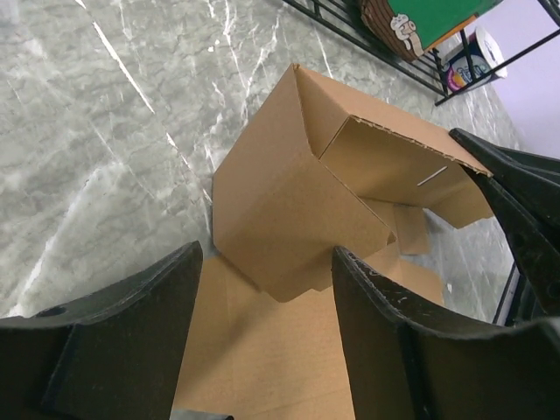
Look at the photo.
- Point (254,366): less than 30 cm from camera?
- Yes
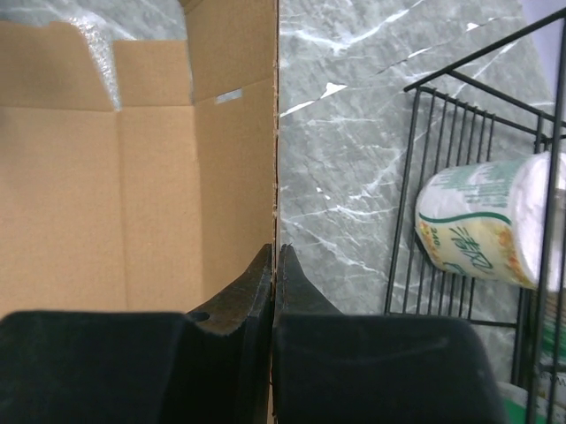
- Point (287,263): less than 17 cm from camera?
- Yes
